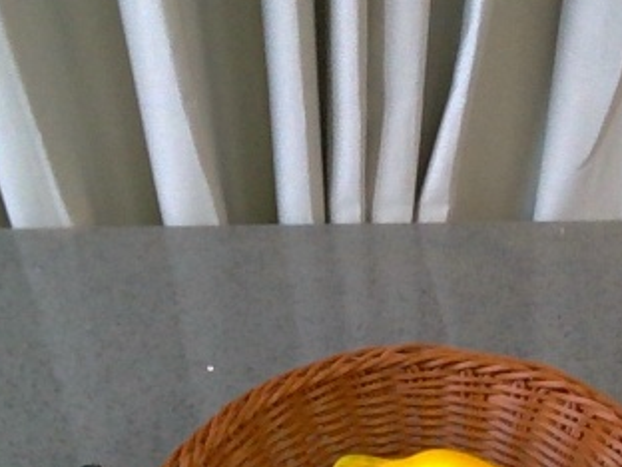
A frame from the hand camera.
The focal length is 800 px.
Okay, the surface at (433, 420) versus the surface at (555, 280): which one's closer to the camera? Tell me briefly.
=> The surface at (433, 420), by the look of it.
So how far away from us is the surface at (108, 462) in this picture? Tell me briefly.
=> About 441 mm.
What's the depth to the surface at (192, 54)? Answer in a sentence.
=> The camera is 632 mm from the surface at (192, 54).
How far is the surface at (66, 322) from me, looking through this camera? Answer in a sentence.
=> The camera is 571 mm from the surface at (66, 322).
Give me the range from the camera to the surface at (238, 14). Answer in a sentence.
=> Its depth is about 636 mm.
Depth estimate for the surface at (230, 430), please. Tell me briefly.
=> Around 362 mm.
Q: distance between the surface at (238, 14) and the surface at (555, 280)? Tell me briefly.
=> About 316 mm, straight-line.
